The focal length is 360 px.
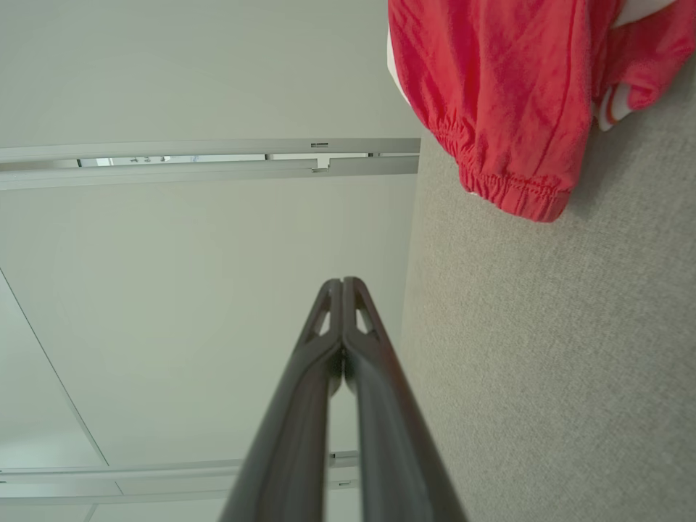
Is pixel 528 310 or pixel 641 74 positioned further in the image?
pixel 528 310

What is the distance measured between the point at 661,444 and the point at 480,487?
0.190m

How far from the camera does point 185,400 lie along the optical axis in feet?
3.374

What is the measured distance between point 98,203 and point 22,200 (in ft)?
0.525

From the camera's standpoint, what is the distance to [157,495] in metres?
1.264

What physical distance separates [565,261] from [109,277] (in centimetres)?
91.3

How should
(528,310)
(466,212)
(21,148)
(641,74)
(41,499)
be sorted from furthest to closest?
(41,499) > (21,148) > (466,212) > (528,310) > (641,74)

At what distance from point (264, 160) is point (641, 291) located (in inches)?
26.63

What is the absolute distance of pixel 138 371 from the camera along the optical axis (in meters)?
0.960

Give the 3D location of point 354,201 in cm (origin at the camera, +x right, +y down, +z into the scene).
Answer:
(1.3, -13.1, 78.9)

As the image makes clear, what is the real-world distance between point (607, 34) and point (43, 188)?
92.1cm

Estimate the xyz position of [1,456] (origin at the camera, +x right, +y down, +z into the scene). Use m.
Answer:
(-1.164, 0.658, 1.094)

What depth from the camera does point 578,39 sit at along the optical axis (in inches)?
5.00

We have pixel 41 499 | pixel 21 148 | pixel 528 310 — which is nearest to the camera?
pixel 528 310

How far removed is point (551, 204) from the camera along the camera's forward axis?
0.554 ft

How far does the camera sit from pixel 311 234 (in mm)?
815

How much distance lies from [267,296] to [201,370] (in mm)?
314

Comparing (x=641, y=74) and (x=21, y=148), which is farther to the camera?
(x=21, y=148)

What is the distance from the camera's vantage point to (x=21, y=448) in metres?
1.083

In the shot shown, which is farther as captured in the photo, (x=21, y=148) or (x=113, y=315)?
(x=113, y=315)

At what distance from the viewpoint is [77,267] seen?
2.588 feet

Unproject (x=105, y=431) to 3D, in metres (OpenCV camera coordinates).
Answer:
(-0.761, 0.535, 1.071)

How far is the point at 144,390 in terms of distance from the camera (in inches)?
39.17
